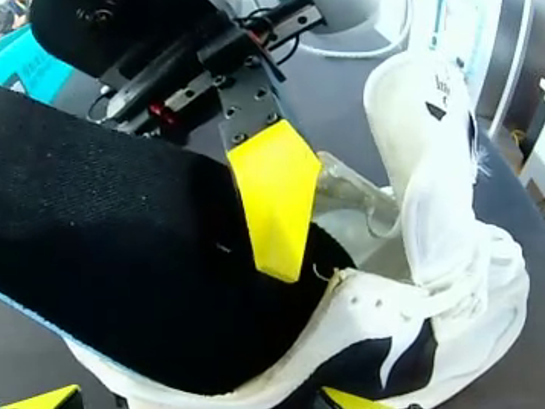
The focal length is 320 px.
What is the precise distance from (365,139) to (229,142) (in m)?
0.272

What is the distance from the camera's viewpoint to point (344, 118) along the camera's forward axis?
365 millimetres

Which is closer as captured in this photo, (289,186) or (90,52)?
(289,186)

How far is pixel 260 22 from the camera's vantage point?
0.122 meters

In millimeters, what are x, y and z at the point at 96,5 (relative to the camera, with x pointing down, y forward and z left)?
(-87, 101, 63)

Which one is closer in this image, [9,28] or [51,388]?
[51,388]

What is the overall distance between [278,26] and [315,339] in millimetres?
121

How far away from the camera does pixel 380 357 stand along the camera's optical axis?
115mm

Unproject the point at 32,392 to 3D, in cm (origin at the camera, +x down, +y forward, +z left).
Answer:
(13.2, 15.5, 16.9)

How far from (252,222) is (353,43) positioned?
58.0cm

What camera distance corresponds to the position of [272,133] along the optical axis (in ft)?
0.317

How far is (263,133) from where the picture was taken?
0.097 m

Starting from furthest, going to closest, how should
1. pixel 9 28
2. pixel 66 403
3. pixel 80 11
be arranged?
pixel 9 28 → pixel 80 11 → pixel 66 403

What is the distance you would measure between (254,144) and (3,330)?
0.261 m

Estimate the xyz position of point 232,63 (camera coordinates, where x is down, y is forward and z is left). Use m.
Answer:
(-0.056, 0.119, 0.013)

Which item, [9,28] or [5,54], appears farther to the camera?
[9,28]

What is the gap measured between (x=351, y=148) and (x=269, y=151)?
0.825 feet

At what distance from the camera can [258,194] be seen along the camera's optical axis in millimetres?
91

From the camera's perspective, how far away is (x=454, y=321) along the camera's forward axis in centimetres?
12.7

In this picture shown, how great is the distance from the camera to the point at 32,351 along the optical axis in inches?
6.95

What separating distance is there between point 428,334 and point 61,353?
9.28 inches

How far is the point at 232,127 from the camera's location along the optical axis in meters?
0.101

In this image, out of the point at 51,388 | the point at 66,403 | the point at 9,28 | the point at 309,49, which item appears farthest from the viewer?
the point at 9,28
